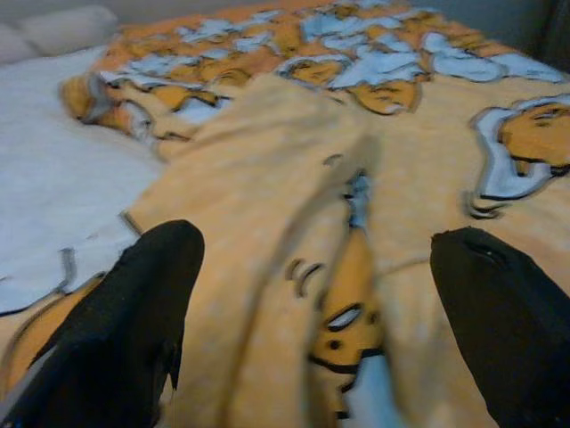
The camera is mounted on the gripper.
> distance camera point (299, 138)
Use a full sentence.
The camera sees point (299, 138) at a depth of 378 millimeters.
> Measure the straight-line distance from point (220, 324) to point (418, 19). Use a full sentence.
The segment joining point (220, 324) and point (418, 19) has a length of 851 millimeters.
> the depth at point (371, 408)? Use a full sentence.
The camera is separated from point (371, 408) by 242 millimeters.
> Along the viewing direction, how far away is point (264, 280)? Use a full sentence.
From the lens, point (264, 280) is about 261 millimeters away.
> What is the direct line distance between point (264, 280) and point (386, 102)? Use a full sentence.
The 3D distance between point (264, 280) and point (386, 102) comes to 369 millimeters.
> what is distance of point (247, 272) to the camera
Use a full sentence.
The depth of point (247, 272) is 264 millimeters.
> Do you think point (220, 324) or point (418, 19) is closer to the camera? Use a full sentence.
Looking at point (220, 324) and point (418, 19), what sits nearer the lens is point (220, 324).
